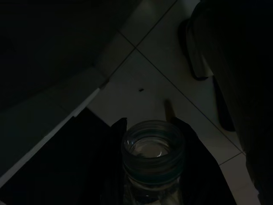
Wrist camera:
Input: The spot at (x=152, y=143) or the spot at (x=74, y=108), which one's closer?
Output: the spot at (x=152, y=143)
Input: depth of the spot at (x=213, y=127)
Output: 25.4 inches
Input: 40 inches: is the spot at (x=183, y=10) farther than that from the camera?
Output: no
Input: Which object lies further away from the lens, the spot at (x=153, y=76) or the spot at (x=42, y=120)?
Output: the spot at (x=153, y=76)
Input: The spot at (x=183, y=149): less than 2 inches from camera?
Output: no
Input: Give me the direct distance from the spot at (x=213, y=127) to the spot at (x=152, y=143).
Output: 24.6 inches
